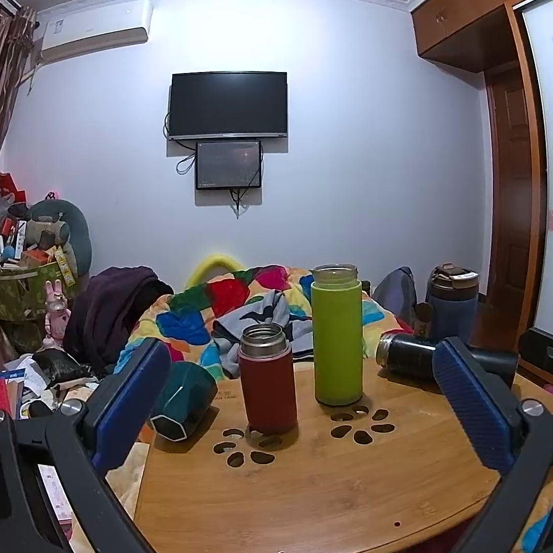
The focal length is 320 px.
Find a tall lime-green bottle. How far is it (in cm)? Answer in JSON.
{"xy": [335, 287], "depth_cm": 36.2}
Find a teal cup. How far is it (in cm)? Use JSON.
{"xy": [189, 390], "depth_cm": 32.8}
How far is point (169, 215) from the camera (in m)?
1.88
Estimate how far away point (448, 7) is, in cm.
157.2
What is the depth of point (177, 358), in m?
0.72
